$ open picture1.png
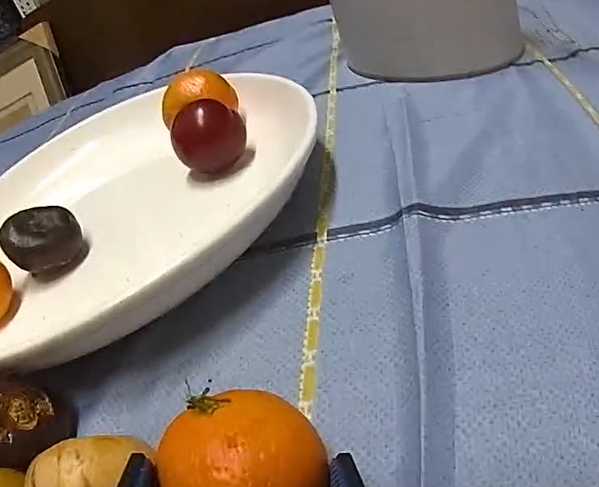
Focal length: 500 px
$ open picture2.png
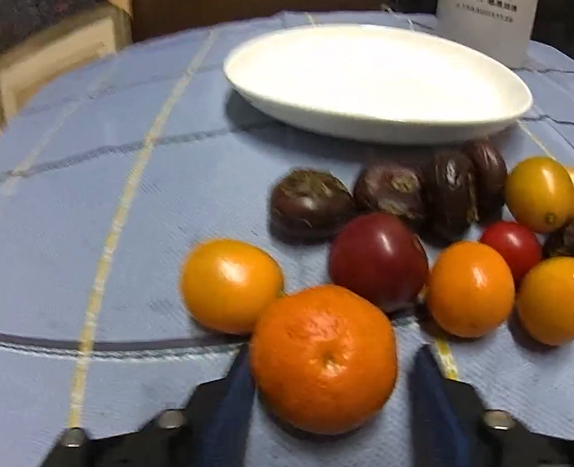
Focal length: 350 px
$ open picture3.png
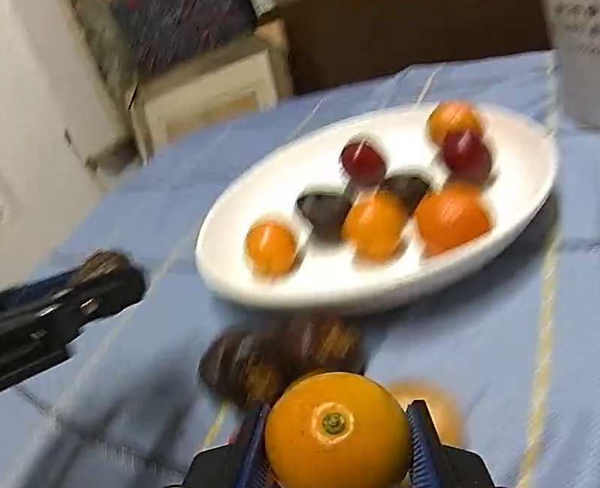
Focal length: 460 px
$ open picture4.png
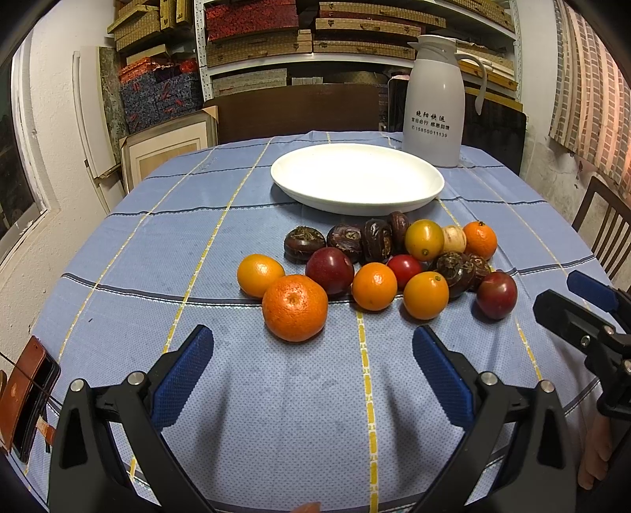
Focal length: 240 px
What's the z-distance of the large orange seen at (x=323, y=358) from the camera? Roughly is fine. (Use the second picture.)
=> approx. 88 millimeters
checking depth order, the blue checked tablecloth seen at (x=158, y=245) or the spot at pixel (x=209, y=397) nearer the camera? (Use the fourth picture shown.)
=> the spot at pixel (x=209, y=397)
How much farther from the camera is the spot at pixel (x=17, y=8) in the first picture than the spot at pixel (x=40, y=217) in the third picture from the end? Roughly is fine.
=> 876 millimeters
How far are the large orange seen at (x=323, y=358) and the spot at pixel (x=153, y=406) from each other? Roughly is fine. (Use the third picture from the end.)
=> approx. 78 millimeters
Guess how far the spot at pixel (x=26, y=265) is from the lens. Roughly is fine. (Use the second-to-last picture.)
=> approx. 1283 millimeters
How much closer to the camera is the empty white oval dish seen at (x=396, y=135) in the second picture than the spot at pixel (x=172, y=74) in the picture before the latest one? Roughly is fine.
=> 1220 millimeters
